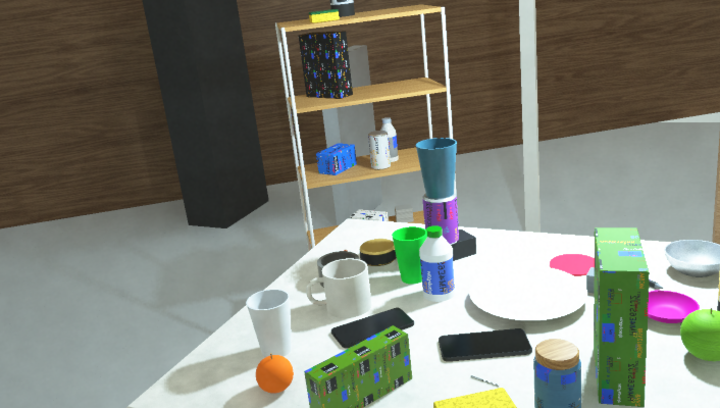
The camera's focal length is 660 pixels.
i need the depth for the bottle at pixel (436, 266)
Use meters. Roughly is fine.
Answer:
1.3 m.
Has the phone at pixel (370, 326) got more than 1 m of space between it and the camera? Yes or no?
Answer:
Yes.
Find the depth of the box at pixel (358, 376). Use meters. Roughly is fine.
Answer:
1.0 m.
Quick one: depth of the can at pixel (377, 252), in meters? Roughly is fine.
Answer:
1.5 m.
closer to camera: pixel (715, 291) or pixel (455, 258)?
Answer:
Pixel (715, 291).
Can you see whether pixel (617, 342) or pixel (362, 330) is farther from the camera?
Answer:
Pixel (362, 330).
